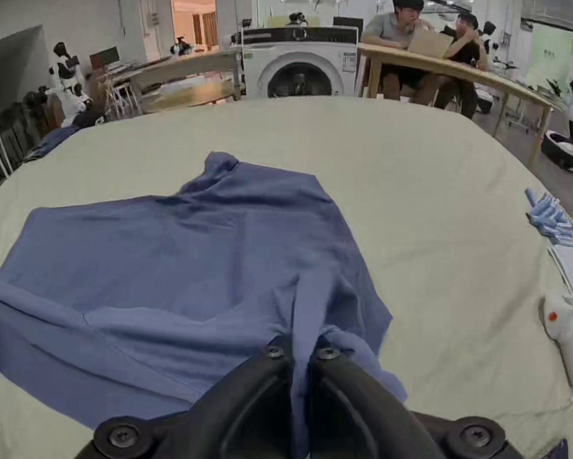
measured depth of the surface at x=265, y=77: 3.7 feet
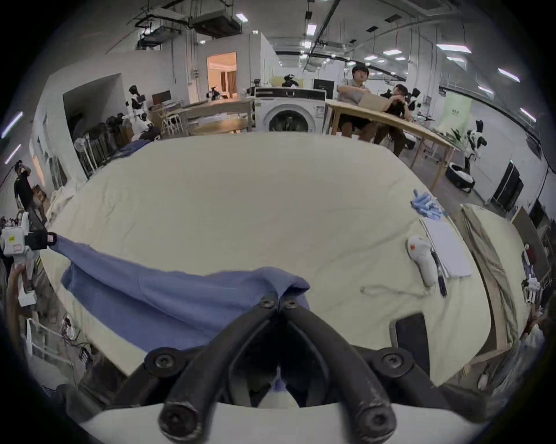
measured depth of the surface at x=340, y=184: 1.6 feet
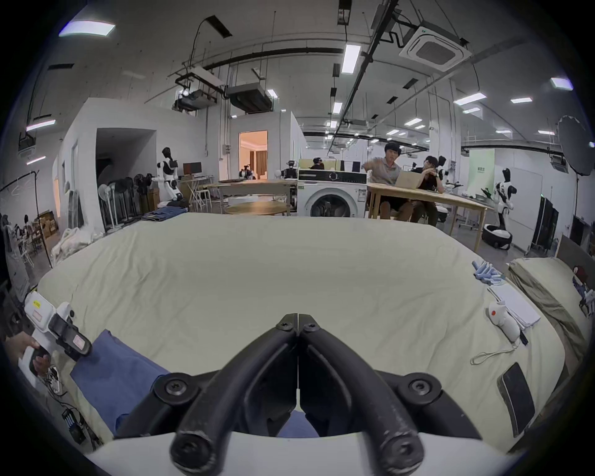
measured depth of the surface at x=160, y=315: 0.9 feet
